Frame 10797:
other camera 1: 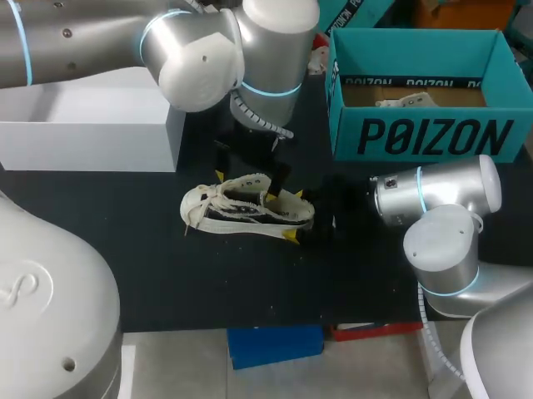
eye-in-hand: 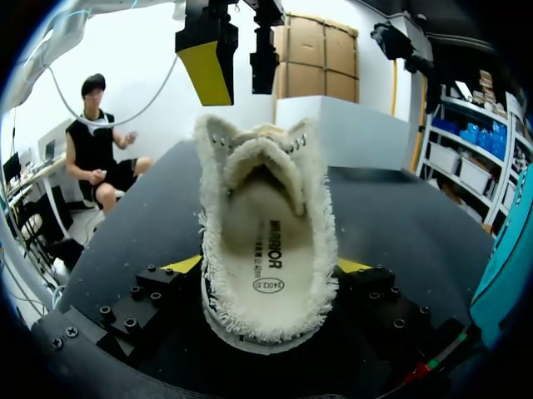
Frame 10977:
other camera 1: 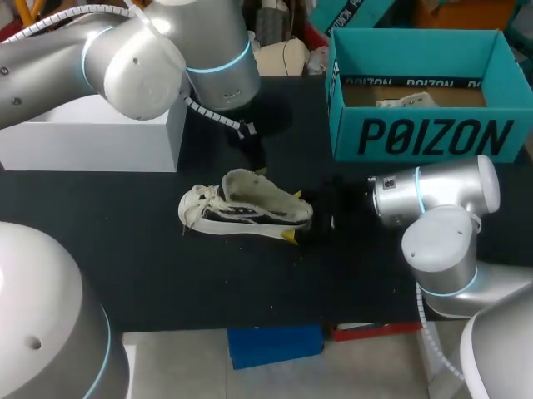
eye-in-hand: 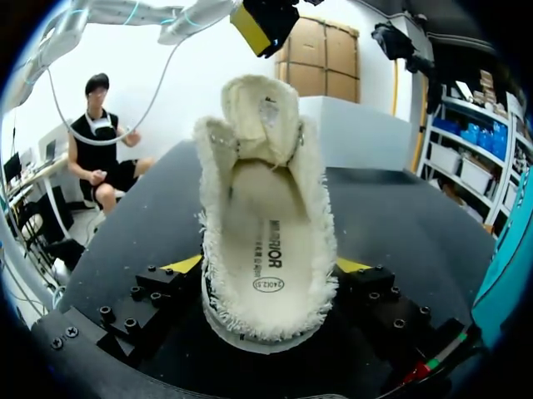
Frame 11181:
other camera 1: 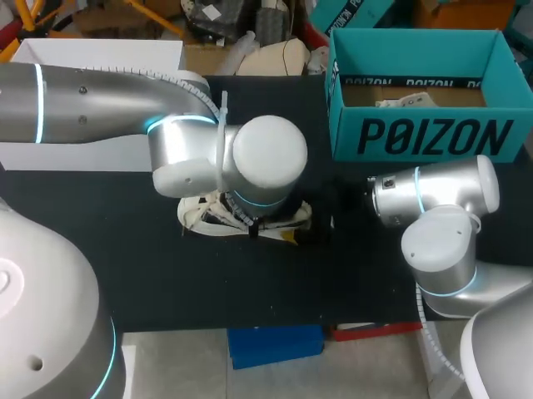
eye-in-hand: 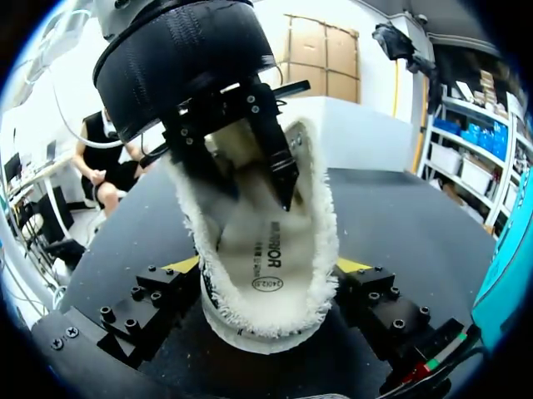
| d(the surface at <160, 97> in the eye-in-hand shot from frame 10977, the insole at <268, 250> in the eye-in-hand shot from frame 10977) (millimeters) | 1662 |
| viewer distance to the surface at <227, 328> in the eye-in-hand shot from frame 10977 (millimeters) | 63 |
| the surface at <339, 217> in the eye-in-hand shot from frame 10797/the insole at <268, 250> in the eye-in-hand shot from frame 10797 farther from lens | surface at <339, 217> in the eye-in-hand shot from frame 10797 |
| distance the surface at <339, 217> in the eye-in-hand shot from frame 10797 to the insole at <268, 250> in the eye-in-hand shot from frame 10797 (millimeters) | 116 |
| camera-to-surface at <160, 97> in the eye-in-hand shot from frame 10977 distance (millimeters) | 1159 |
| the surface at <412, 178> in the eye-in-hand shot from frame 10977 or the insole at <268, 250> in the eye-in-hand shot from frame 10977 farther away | surface at <412, 178> in the eye-in-hand shot from frame 10977 |
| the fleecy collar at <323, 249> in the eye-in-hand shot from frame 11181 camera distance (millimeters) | 84 |
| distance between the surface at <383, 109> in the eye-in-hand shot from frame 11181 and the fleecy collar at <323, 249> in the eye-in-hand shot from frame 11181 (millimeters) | 1660 |
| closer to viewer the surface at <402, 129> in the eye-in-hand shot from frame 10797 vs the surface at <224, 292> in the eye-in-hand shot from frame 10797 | surface at <224, 292> in the eye-in-hand shot from frame 10797 |
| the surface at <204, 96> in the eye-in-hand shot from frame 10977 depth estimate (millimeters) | 1249 |
